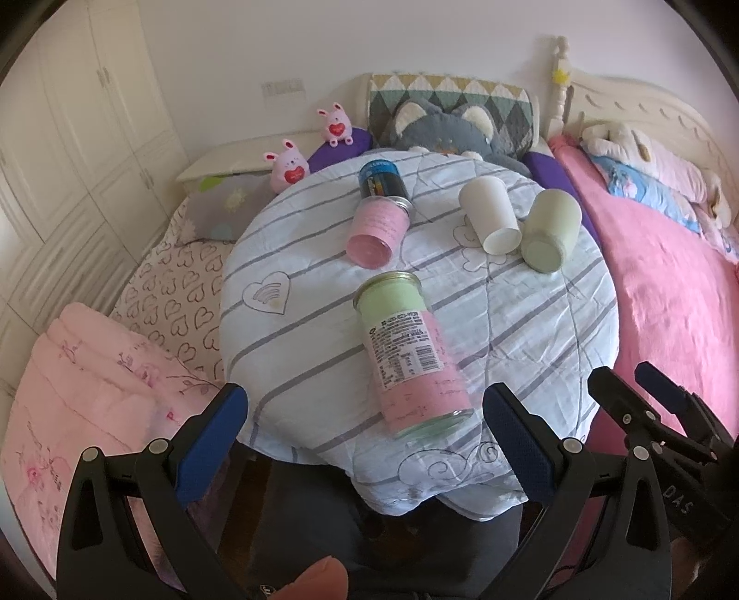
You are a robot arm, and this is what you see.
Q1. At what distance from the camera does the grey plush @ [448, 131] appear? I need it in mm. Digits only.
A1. 824

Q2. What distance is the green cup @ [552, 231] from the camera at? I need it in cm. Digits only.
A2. 26.9

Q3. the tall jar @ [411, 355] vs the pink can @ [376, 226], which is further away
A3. pink can

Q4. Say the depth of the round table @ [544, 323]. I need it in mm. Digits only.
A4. 264

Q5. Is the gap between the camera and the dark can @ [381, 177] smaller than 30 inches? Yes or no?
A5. yes

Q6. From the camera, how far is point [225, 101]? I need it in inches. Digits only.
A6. 47.6

